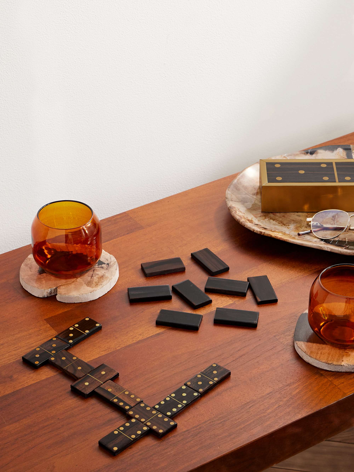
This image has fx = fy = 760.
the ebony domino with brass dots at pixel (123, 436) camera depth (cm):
72.3
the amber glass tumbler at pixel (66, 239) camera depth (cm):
85.7
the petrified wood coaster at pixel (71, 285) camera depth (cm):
89.1
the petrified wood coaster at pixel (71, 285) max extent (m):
0.113
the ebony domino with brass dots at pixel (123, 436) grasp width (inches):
0.8
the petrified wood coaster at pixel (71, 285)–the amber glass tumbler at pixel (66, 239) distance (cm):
6.5
